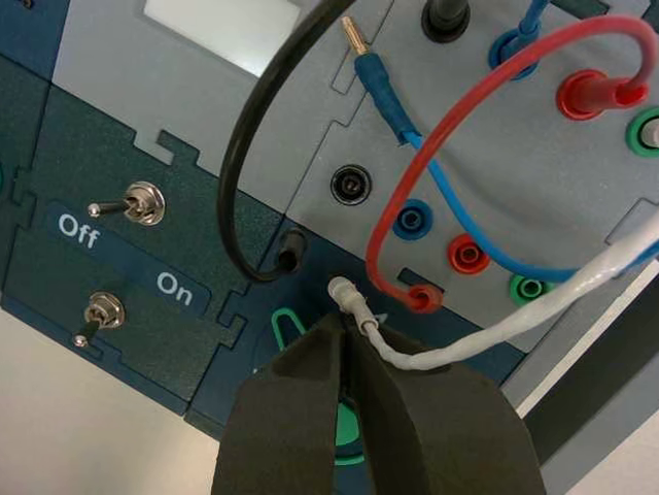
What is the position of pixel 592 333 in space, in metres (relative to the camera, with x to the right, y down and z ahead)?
(0.105, 0.034, 0.177)

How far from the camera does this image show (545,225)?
0.140 metres

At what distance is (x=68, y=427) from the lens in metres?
0.333

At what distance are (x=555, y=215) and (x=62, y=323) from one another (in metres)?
0.201

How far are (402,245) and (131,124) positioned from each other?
0.105 metres

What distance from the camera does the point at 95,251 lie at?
17.4 centimetres

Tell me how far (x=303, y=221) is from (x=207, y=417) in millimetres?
101

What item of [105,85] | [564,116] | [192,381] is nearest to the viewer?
[564,116]

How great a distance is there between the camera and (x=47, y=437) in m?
0.342

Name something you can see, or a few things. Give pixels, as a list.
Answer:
- knob [344, 427]

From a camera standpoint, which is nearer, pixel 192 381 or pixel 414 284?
pixel 414 284

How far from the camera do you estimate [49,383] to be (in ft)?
1.051

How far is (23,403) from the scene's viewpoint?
0.333 m

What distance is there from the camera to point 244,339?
17.4 cm

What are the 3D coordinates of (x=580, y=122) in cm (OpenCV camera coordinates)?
(7.3, -3.6, 12.9)

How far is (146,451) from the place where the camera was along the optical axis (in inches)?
12.79

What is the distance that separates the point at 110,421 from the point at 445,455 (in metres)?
0.326

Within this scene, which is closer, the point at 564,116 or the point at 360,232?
the point at 564,116
